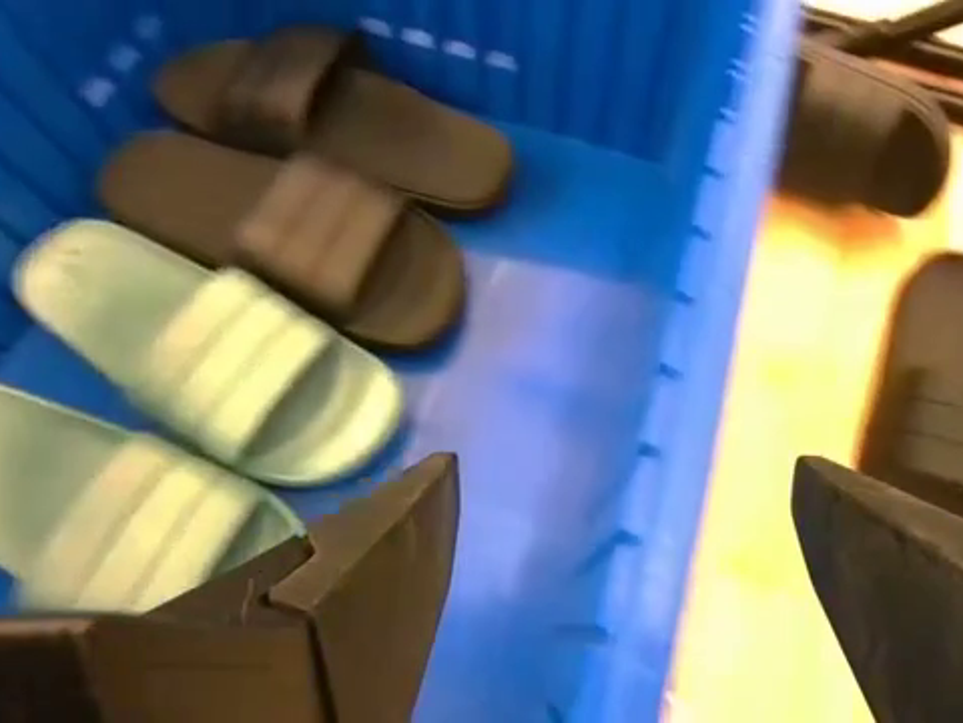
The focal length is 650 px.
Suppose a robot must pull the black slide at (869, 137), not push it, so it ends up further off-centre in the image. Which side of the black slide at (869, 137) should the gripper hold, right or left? Right
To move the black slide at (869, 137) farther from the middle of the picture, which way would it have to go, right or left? Right
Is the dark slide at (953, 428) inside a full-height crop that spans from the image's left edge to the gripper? No
